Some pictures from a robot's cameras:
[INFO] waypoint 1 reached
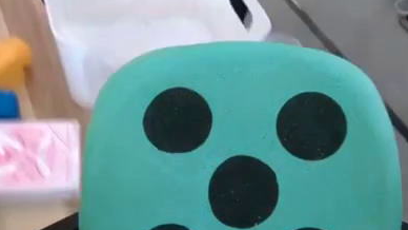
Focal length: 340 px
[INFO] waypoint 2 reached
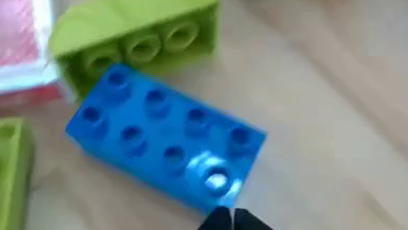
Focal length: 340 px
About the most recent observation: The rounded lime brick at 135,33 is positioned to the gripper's left.
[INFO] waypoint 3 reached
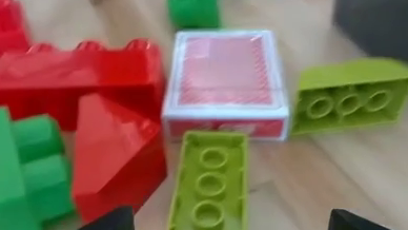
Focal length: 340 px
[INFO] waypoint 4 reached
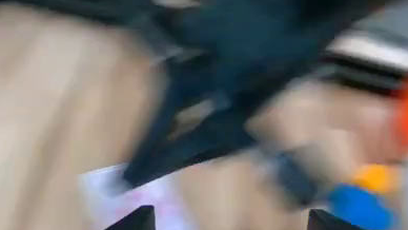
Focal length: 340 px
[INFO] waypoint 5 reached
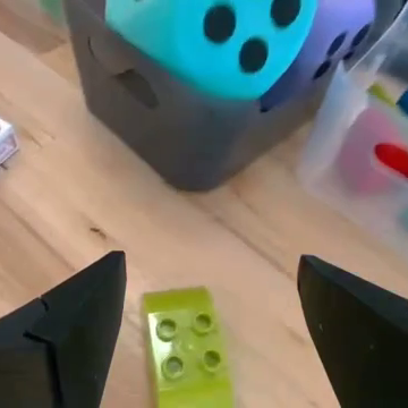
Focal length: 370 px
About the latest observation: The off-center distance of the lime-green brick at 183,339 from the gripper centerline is 0.3 inches left.
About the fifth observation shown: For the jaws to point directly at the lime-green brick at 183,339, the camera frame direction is down.
